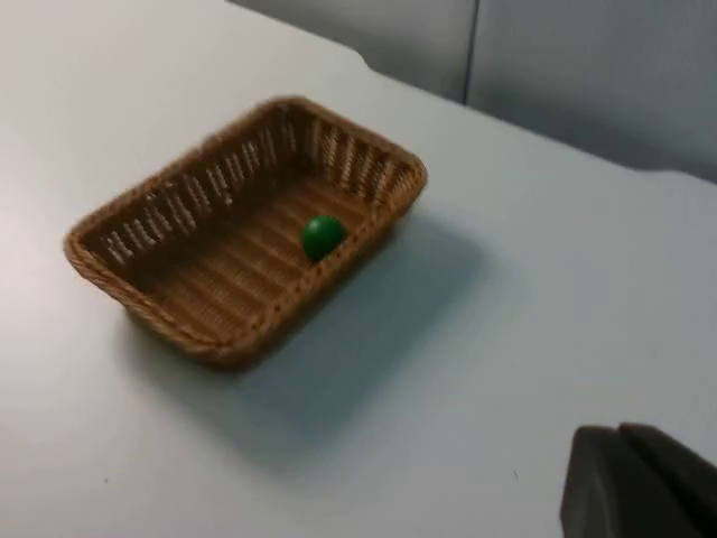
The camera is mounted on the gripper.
[request] In this picture, how far from the camera is the point at (453, 306)?
[reply] around 604 millimetres
[request] Quick sanity check: the point at (617, 194) more than 300 millimetres out from the camera? (yes/no)
[reply] yes
[request] Determine the distance from the point at (617, 194) to the point at (453, 306).
[reply] around 255 millimetres
